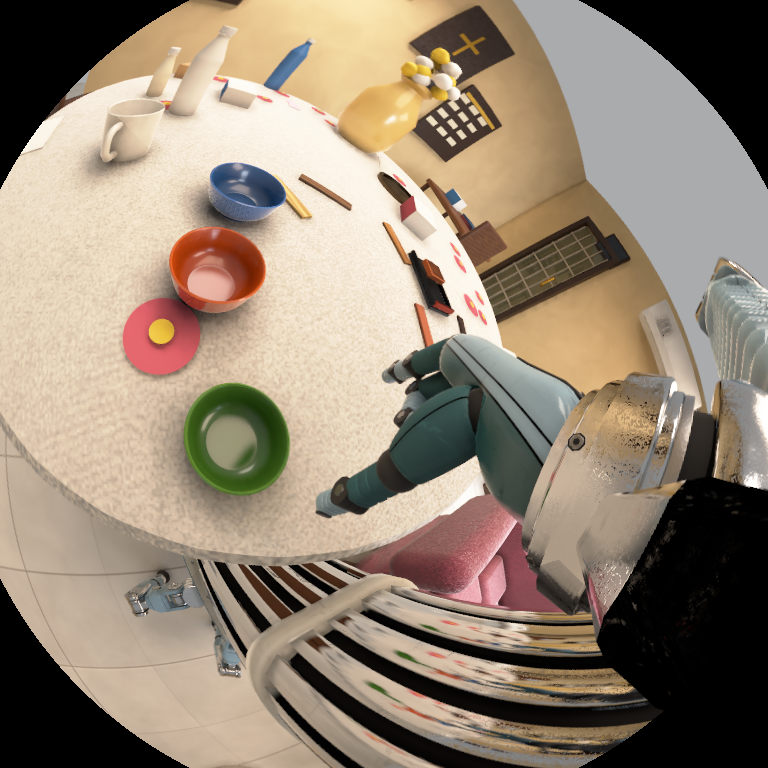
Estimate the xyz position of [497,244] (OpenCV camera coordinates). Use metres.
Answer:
(0.726, -0.892, 1.385)

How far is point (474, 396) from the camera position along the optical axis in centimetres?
7.9

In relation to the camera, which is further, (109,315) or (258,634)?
(258,634)

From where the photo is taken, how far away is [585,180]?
6.962ft

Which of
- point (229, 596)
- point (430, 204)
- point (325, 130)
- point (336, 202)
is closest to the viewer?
point (229, 596)

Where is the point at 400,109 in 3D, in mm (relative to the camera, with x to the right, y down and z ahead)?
(57, -947, 532)

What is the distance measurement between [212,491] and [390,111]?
1.095 m

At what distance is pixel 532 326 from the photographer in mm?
3002

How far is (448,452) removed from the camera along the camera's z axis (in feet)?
0.258

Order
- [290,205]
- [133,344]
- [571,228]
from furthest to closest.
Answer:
[571,228]
[290,205]
[133,344]

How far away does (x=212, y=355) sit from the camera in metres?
0.193

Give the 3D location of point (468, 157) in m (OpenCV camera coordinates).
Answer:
(0.947, -2.539, 2.013)

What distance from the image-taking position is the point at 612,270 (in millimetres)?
2151

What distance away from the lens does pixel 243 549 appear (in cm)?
15.5

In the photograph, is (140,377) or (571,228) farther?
(571,228)

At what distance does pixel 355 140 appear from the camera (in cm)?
65.3

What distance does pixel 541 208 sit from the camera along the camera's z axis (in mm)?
2712

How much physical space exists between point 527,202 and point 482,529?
13.436ft

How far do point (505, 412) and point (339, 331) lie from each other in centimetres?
27.7

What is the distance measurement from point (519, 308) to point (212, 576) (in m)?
3.643

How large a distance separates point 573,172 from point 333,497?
4.451 meters

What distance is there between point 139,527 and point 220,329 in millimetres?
184

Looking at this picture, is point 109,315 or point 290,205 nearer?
point 109,315
